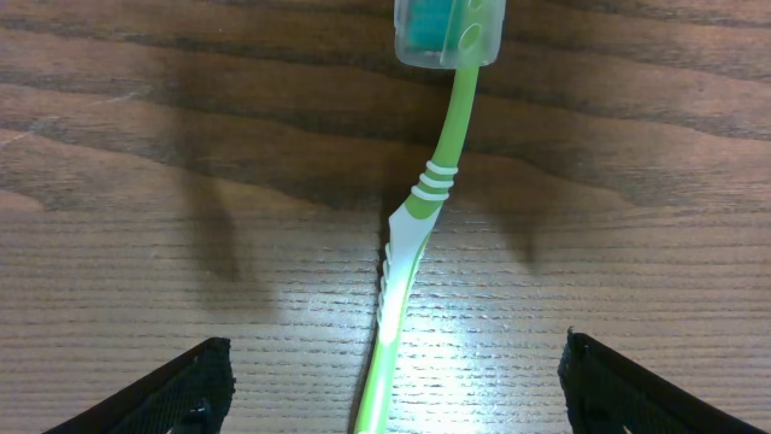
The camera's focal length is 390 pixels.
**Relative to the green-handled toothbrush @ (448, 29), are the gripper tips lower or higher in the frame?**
lower

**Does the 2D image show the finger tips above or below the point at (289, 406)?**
above

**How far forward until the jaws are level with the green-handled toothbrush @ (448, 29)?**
23 millimetres

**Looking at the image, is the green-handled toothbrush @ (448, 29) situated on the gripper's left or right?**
right

